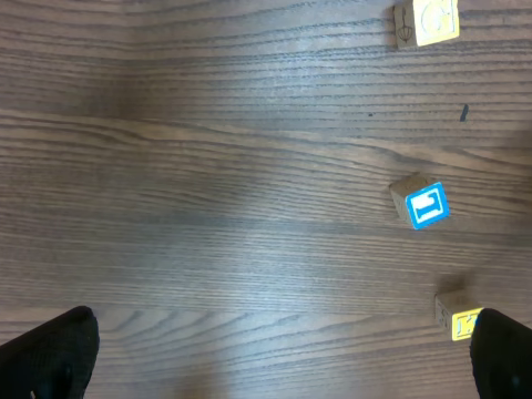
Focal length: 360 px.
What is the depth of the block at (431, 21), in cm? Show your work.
True size ~ 4.1 cm
Edges: (395, 25), (458, 19)
Apparent size = sqrt((458 - 395)**2 + (25 - 19)**2) = 63 px
Depth = focal length * true size / apparent size = 360 * 4.1 / 63 = 23.4 cm
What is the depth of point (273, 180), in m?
0.286
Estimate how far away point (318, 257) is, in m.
0.314
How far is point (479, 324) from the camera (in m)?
0.091
